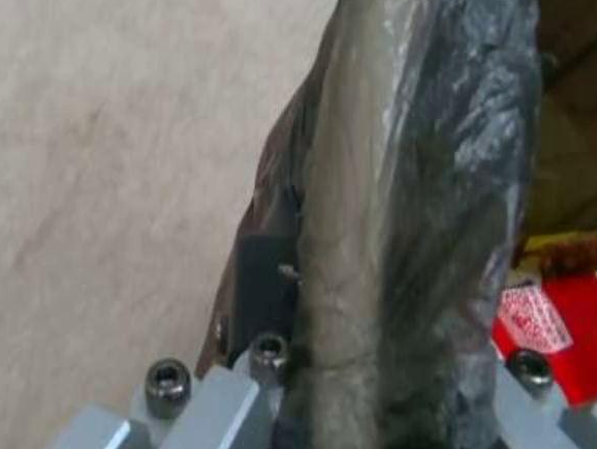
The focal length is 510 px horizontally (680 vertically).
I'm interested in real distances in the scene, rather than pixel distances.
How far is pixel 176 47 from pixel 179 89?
52mm

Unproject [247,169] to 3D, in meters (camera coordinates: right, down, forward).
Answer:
(-0.056, -0.044, 0.542)

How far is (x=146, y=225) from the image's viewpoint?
49.3cm

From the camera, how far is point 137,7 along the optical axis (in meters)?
0.613

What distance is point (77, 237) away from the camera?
474 mm

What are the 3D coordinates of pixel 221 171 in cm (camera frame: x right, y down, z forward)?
(-8.3, -4.2, 53.5)

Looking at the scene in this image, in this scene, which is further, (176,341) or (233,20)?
(233,20)

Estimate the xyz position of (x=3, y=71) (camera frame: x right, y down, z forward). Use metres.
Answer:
(-0.332, -0.129, 0.539)

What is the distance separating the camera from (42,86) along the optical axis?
1.773ft

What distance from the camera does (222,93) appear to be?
57.9cm

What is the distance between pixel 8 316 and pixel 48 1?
316mm

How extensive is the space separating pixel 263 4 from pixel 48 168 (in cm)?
31.0

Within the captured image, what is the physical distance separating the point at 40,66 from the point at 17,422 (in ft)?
1.008

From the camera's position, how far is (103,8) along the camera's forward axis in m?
0.604

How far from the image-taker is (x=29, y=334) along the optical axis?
428mm

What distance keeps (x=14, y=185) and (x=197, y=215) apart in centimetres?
18.7

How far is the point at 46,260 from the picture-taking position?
459 millimetres

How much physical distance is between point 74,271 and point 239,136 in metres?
0.205

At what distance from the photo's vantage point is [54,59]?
55.9 cm
